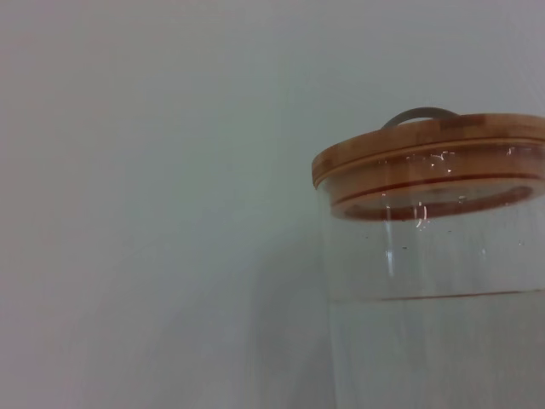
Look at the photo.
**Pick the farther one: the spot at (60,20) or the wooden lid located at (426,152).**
the spot at (60,20)

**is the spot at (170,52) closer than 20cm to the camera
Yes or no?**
no

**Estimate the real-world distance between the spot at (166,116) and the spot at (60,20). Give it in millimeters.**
approximately 132mm

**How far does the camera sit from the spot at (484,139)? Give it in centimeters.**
approximately 26.3cm

